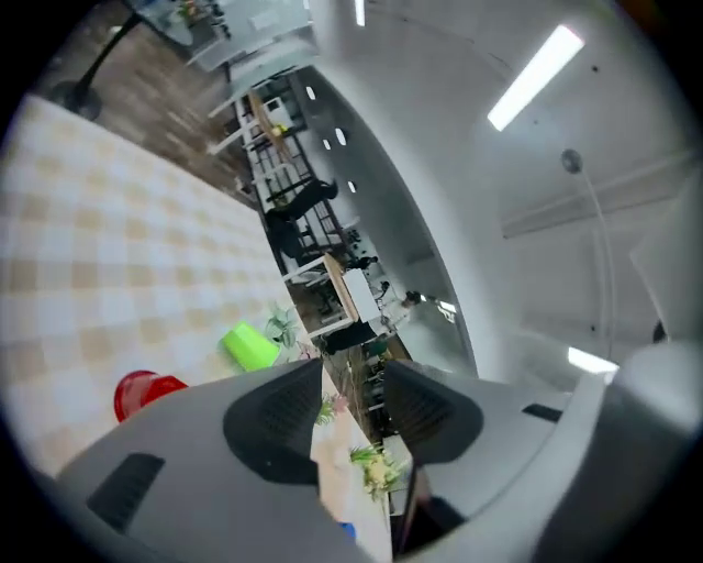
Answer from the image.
Prompt: In this picture, how far from the camera is pixel x=481, y=309?
Response: approx. 220 cm

Prompt: Work out how far pixel x=498, y=263 is from the camera's viewpoint.
Response: approx. 218 cm

Prompt: depth of pixel x=376, y=387
Response: approx. 401 cm

Prompt: I need to know which of pixel x=346, y=359 and pixel x=465, y=161 is farther from the camera.
Response: pixel x=346, y=359

Prompt: From the camera, how far is pixel x=487, y=359?
Response: approx. 219 cm

Prompt: How far is it from pixel x=376, y=387 over to pixel x=346, y=359?
Response: approx. 164 cm

